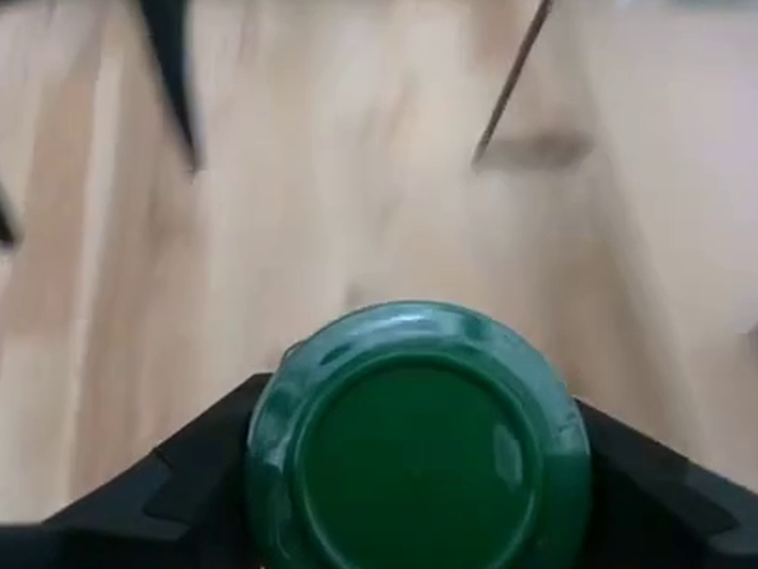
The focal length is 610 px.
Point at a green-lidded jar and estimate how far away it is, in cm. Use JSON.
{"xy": [420, 472], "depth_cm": 7.5}
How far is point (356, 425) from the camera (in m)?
0.076
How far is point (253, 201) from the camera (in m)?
0.443
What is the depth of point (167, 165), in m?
0.454
